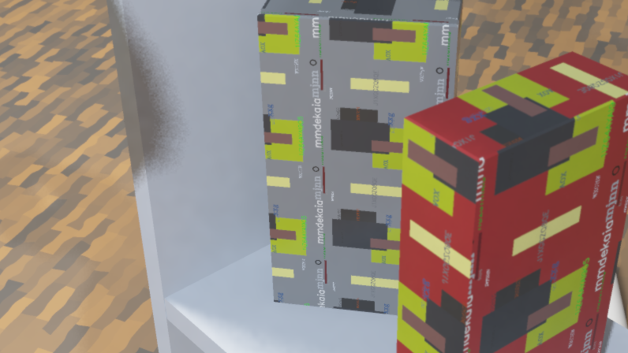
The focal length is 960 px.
**Say which is nearer to the lens: the surface at <402, 13> or the surface at <202, 260>.**
the surface at <402, 13>

**Say which is nearer to the lens: the box seen at <346, 131> or the surface at <617, 289>.**
the box seen at <346, 131>

**Say which is nearer to the lens: the surface at <420, 280> or the surface at <368, 1>.**
the surface at <420, 280>

